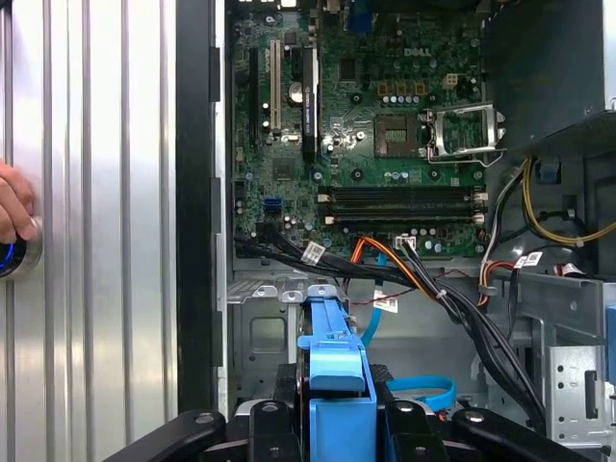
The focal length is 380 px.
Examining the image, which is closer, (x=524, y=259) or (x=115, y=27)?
(x=524, y=259)

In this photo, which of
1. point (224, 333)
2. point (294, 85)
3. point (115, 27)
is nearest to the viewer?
point (224, 333)

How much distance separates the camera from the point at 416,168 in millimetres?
373

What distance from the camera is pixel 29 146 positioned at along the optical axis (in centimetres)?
38.8

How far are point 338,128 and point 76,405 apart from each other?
0.385 meters

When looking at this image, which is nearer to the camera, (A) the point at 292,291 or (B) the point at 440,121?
(A) the point at 292,291

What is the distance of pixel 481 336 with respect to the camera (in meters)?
0.284

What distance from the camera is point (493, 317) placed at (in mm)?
330

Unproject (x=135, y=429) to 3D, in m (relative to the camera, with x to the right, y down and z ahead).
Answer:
(-0.174, 0.199, 0.386)

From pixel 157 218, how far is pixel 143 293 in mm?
78

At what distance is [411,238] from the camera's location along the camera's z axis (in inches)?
13.69

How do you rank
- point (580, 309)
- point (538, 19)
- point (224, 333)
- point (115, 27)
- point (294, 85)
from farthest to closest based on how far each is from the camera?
point (115, 27)
point (294, 85)
point (538, 19)
point (580, 309)
point (224, 333)

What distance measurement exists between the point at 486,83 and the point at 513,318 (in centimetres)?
23.1

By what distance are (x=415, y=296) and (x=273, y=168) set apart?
192 millimetres

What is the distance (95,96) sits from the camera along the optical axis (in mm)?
390

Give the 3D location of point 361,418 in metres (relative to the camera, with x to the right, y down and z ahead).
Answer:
(0.017, 0.055, 0.114)

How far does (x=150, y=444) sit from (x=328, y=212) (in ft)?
0.912

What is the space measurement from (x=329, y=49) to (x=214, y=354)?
0.307m

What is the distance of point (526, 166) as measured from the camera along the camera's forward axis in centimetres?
35.9

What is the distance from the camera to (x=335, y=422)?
0.375ft

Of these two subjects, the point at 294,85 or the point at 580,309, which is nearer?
the point at 580,309

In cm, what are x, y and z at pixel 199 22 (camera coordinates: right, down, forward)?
(-6.0, -12.0, 21.3)

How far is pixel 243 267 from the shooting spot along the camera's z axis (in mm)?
379
